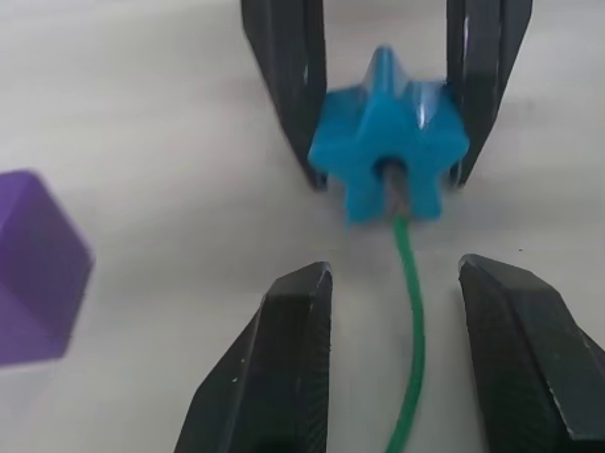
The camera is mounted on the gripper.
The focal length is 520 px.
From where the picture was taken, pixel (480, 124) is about 0.11 m away.
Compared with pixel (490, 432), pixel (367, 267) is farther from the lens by 0.03 m.
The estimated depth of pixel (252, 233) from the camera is 0.13 m.
